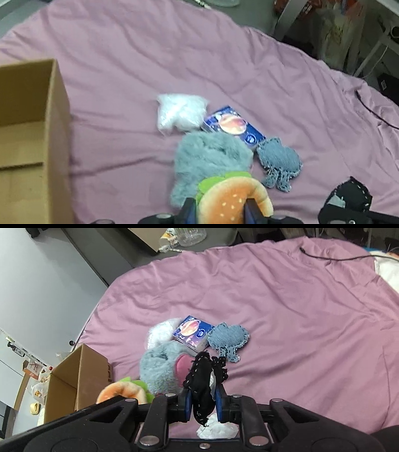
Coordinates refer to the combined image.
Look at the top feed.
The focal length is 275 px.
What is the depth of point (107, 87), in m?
0.37
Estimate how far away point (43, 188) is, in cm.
16.4
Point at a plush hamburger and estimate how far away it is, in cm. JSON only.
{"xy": [225, 214], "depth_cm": 13.4}
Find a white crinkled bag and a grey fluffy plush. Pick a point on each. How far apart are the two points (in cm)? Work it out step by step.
White crinkled bag: at (179, 113), depth ≈ 34.0 cm
Grey fluffy plush: at (206, 163), depth ≈ 24.7 cm
Gap across the image ≈ 6.7 cm
Depth gap = 34.0 - 24.7 = 9.3 cm
Distance = √(gap across the image² + depth gap²) = √(6.7² + 9.3²) = 11.5 cm
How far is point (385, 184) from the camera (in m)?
0.40
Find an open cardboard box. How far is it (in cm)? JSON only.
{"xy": [1, 130], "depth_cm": 26.8}
